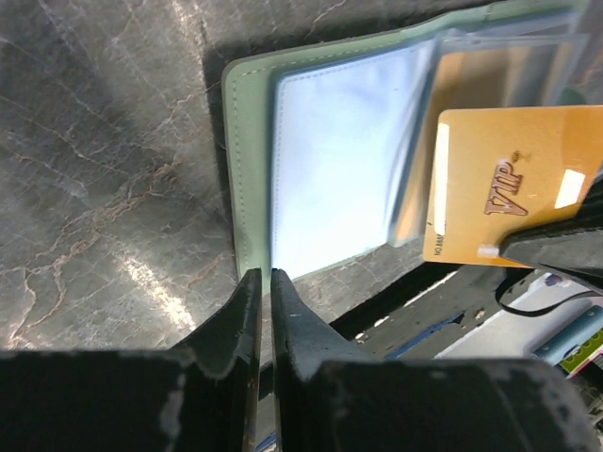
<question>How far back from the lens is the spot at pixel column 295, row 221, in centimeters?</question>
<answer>roughly 16.0 centimeters</answer>
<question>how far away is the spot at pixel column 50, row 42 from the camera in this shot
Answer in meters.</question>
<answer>roughly 0.087 meters</answer>
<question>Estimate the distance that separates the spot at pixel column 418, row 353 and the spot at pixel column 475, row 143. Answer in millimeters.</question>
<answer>roughly 226 millimeters</answer>
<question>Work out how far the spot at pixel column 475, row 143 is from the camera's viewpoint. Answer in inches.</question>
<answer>roughly 5.9 inches</answer>
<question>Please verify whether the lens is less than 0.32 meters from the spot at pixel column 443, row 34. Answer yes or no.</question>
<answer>yes</answer>
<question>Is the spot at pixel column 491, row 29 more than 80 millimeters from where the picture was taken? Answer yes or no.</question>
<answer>yes</answer>
